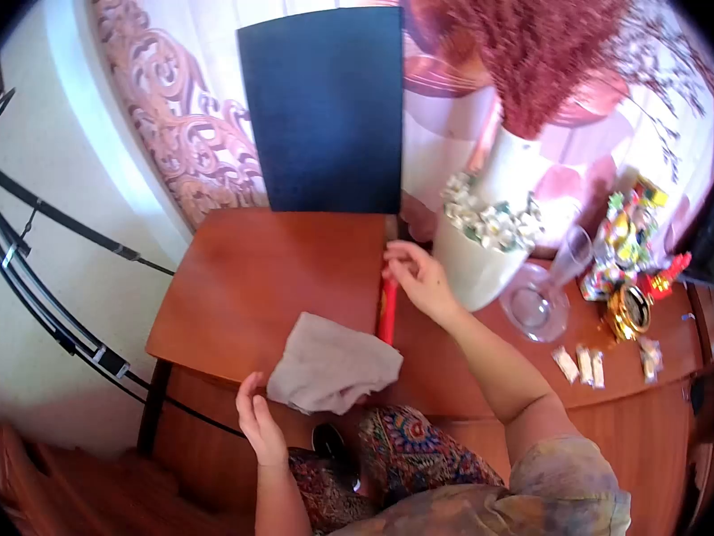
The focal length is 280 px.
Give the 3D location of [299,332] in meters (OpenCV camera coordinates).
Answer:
(-0.094, 0.104, 0.431)

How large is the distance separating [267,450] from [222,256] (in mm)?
449

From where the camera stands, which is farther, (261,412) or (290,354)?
(290,354)

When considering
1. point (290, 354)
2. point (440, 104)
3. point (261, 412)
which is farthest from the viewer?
point (440, 104)

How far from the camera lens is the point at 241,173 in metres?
0.67

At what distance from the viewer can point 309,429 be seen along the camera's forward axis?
0.69 meters

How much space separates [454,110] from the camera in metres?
0.47

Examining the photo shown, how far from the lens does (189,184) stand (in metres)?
0.72

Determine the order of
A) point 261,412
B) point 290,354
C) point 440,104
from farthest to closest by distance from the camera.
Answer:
point 440,104
point 290,354
point 261,412

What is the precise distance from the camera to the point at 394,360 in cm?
41.2

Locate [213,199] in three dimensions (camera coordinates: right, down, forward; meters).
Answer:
(-0.446, -0.217, 0.756)

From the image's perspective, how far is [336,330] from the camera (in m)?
0.43

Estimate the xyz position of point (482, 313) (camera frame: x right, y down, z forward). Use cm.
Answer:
(28.8, 10.3, 57.8)

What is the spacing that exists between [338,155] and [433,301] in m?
0.34

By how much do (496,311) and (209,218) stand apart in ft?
2.47

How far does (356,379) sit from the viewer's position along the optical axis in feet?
1.26

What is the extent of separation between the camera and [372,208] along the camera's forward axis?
24.43 inches

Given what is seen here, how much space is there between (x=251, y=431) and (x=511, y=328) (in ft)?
1.88

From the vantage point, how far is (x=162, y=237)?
764 millimetres

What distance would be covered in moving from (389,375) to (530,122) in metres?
0.40

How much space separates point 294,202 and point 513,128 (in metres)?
0.48
